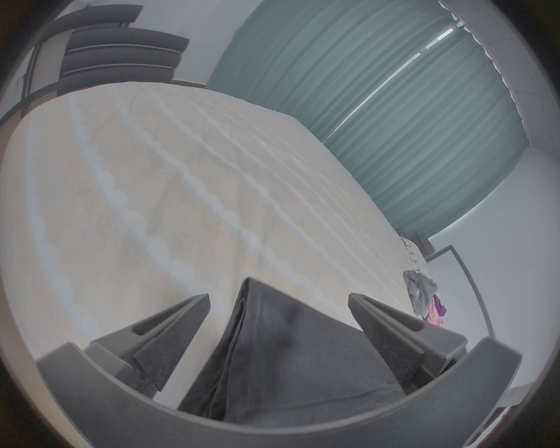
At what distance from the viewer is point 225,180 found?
187 millimetres

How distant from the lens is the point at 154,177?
125mm

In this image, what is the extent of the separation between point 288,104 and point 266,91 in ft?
0.965

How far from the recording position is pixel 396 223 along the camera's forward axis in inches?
58.59

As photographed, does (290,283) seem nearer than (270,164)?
Yes

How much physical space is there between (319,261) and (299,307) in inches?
3.36

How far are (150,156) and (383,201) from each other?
181.6 centimetres

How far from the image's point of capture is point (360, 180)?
1411 mm

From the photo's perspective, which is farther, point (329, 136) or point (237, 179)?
point (329, 136)

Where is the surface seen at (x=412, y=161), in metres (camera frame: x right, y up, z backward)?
(1.287, 0.607, -1.100)

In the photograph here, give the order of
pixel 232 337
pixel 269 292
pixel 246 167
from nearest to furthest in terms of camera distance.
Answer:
pixel 232 337 < pixel 269 292 < pixel 246 167

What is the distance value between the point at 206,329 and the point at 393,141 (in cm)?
172.4

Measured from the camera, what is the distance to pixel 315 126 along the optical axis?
1289mm

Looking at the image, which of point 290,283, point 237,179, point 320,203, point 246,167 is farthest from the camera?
point 320,203

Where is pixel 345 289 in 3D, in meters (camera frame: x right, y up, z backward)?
(0.107, -0.107, -0.224)

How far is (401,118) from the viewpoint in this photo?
94.9 cm

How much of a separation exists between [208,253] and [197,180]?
0.090m

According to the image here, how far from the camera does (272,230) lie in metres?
0.195

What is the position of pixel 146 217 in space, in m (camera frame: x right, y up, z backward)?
(-0.115, 0.006, -0.104)

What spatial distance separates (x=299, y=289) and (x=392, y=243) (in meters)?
0.861

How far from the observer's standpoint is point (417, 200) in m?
1.259

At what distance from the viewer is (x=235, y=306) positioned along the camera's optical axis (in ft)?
0.383

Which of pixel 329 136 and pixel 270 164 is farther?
pixel 329 136
